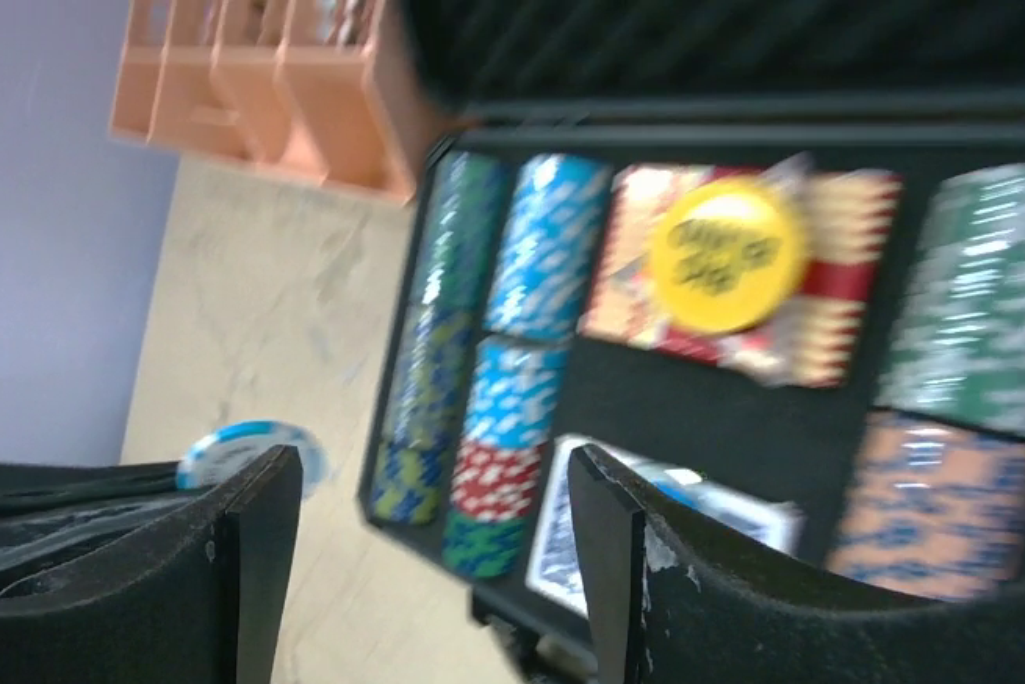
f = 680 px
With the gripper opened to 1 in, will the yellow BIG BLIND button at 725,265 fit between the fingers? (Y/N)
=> N
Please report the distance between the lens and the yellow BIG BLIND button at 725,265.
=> approx. 21.5 cm
